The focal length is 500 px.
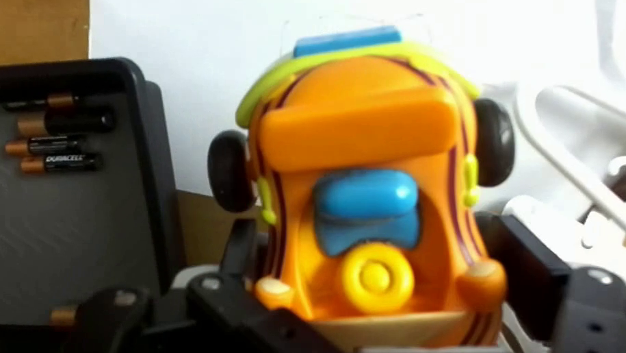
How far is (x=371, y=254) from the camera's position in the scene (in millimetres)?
135

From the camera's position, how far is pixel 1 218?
29.0cm

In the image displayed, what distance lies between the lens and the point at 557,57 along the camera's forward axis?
0.763 ft

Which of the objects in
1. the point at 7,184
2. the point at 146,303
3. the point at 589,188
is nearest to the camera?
the point at 146,303

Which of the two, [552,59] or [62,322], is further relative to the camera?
[62,322]

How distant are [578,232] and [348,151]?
16.9 cm

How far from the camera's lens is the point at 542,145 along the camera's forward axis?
0.226m

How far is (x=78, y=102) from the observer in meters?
0.254

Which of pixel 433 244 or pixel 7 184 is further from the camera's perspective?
pixel 7 184

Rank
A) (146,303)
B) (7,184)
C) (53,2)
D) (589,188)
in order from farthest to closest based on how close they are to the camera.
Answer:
1. (7,184)
2. (53,2)
3. (589,188)
4. (146,303)

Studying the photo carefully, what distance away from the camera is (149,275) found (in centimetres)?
28.5

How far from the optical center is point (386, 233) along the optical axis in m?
0.137

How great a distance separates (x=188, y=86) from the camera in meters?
0.261

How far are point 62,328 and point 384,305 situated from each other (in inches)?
9.82

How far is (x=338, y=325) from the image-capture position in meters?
0.129

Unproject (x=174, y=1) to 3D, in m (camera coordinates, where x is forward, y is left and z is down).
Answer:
(0.251, 0.071, -0.089)

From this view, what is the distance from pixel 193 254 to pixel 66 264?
0.261 feet

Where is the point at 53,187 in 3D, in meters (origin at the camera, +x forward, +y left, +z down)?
(0.280, 0.149, 0.006)

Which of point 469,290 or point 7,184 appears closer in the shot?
point 469,290

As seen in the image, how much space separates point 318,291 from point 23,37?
232 mm

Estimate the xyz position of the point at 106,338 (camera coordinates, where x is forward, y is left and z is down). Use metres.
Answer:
(0.096, 0.041, 0.032)

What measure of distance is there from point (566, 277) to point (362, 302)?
5.0 cm

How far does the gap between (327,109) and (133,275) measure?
21.0cm
